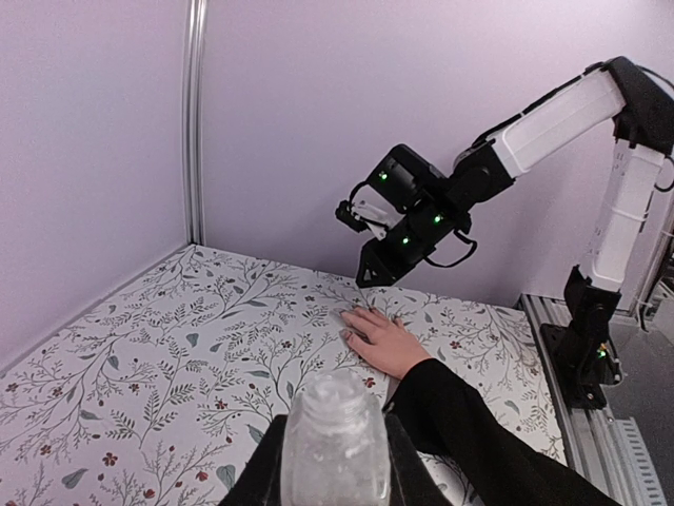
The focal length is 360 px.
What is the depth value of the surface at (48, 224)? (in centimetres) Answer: approximately 41.9 cm
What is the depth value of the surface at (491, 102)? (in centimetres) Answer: approximately 55.4 cm
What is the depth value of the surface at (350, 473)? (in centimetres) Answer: approximately 6.6 cm
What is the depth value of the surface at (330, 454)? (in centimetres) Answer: approximately 6.9 cm
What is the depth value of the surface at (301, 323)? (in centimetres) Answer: approximately 53.5 cm
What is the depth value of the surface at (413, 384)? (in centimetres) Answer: approximately 38.8 cm
